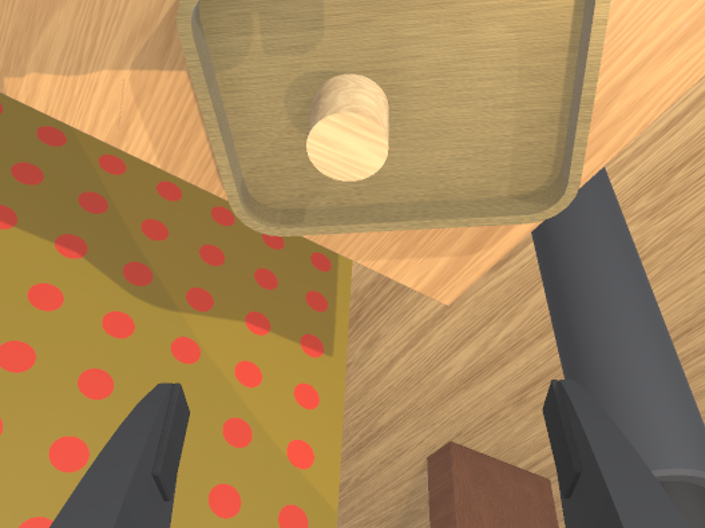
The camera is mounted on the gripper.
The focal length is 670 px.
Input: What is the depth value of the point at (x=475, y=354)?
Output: The depth is 1377 millimetres.
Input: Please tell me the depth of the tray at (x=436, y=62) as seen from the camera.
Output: I'd estimate 256 millimetres.
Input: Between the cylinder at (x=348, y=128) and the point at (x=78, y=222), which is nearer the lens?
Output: The cylinder at (x=348, y=128) is nearer.
